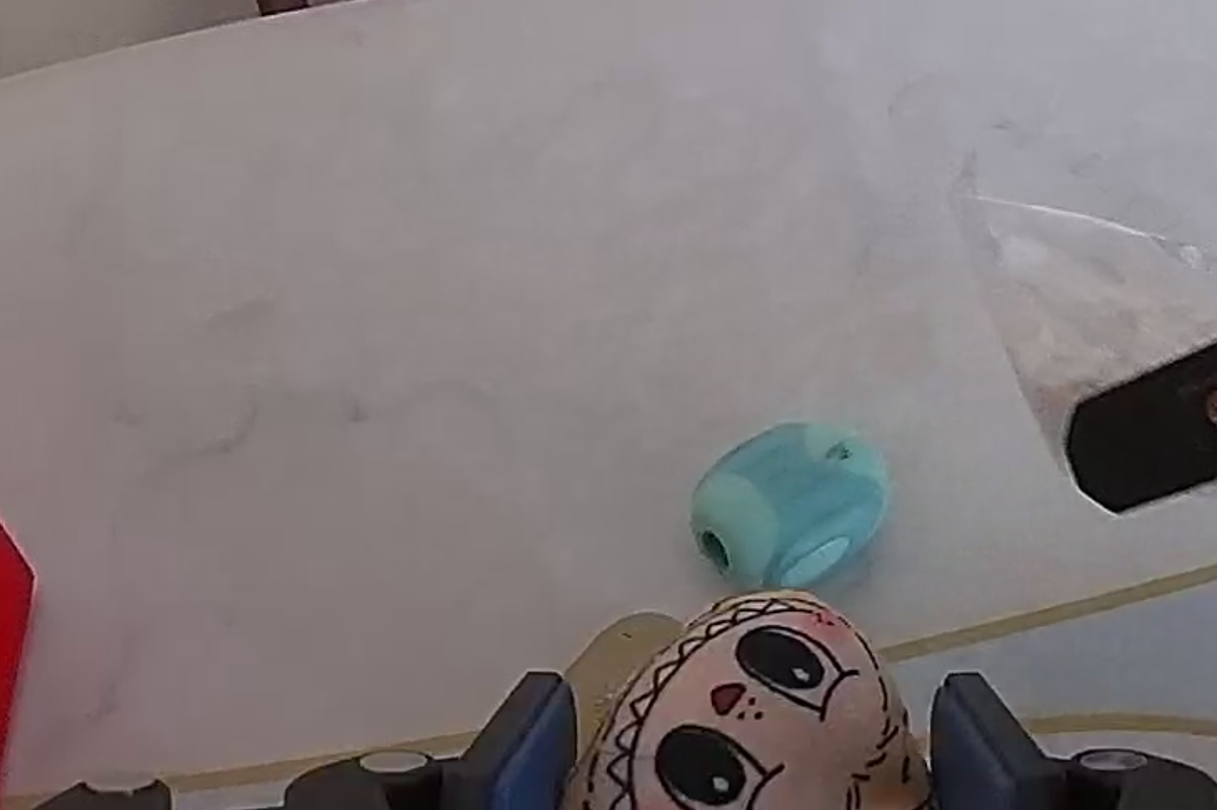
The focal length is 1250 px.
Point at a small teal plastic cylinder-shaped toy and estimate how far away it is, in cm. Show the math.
Pixel: (787, 507)
Edge pixels: (710, 561), (872, 447)
Apparent span = √((872 − 710)² + (561 − 447)²) = 198 px
Actual span ≈ 3.8 cm
Depth = focal length × actual span ÷ apparent span = 1250 × 3.8 ÷ 198 = 24.0 cm
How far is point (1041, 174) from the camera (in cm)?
33.8
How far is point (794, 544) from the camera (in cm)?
22.9
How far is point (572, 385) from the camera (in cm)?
28.4
